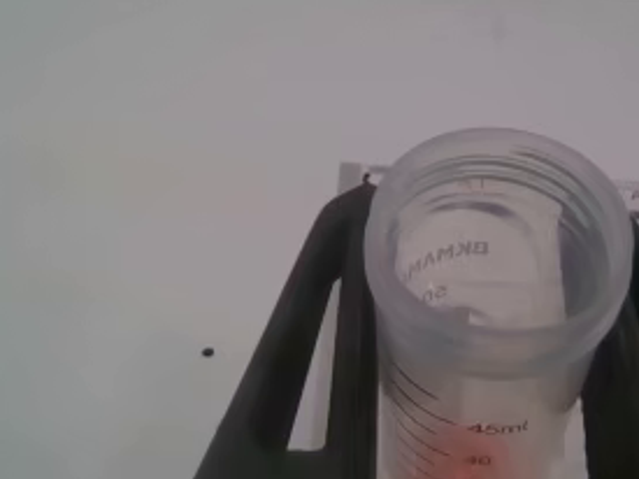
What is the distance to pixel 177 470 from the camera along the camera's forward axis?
0.184 m

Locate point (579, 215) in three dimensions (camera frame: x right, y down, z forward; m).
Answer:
(0.038, -0.004, 0.105)

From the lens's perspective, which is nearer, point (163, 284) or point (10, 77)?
point (163, 284)

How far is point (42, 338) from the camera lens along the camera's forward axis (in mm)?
208

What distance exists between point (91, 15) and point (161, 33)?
0.093 ft

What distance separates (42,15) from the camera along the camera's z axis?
0.290 m

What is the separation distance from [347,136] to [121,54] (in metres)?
0.087

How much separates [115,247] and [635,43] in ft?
0.662

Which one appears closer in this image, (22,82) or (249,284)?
(249,284)

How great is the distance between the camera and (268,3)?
0.294 meters

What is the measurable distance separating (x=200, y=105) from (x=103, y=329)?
0.087 meters

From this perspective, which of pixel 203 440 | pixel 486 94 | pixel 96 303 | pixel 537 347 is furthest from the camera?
pixel 486 94

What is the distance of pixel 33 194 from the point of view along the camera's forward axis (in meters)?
0.237

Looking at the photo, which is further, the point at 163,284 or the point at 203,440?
the point at 163,284

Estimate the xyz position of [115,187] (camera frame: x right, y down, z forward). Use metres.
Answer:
(-0.061, -0.016, 0.238)

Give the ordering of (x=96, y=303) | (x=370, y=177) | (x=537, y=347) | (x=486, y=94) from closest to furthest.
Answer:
(x=537, y=347) → (x=96, y=303) → (x=370, y=177) → (x=486, y=94)

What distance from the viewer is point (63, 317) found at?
8.31 inches

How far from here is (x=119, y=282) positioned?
217 mm

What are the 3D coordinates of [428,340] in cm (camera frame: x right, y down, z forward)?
(1.4, 1.3, 9.4)

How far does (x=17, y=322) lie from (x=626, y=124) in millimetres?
200

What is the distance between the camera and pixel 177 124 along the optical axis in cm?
25.4

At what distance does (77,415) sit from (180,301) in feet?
0.128

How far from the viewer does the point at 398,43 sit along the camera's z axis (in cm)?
27.9
